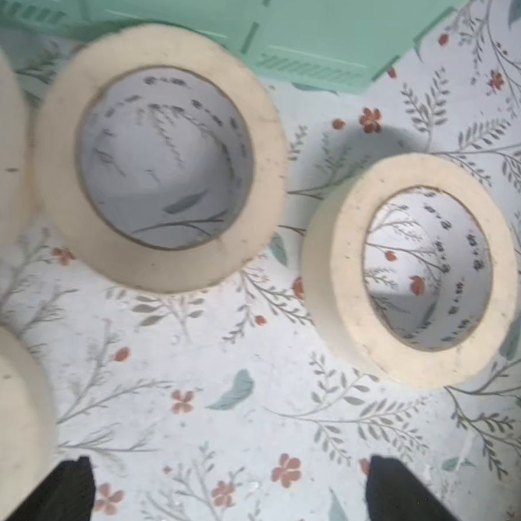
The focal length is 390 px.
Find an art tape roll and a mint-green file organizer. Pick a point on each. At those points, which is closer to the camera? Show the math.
Art tape roll: at (161, 146), depth ≈ 21.2 cm
Mint-green file organizer: at (316, 3), depth ≈ 17.4 cm
Depths: 17.4 < 21.2
Closer to the camera: mint-green file organizer
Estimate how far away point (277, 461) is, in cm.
21.0
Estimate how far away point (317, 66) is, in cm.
21.7
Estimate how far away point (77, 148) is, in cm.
16.8
